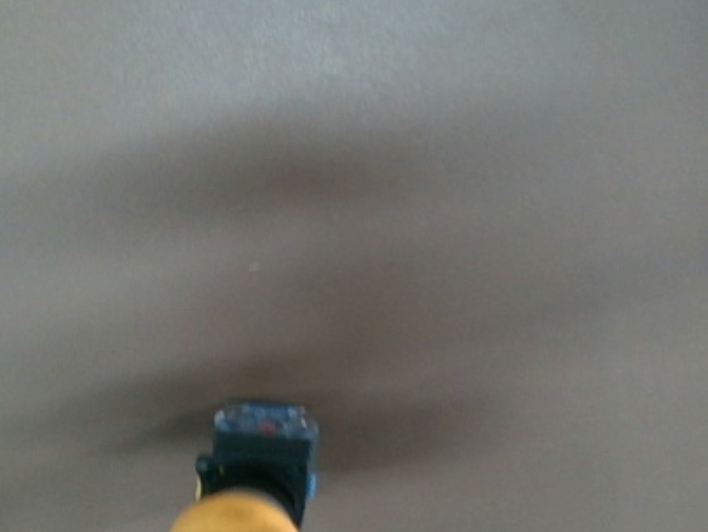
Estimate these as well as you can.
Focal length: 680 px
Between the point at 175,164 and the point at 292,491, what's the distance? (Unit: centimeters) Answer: About 11.6 cm.
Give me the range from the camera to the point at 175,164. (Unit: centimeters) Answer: The point at 175,164 sits about 23.1 cm away.
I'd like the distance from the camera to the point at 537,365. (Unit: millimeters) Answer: 256 mm, roughly.
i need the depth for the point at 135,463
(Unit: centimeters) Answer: Its depth is about 25.3 cm.
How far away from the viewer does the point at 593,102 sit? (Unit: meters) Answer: Around 0.237 m.
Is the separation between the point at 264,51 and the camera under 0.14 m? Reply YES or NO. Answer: NO
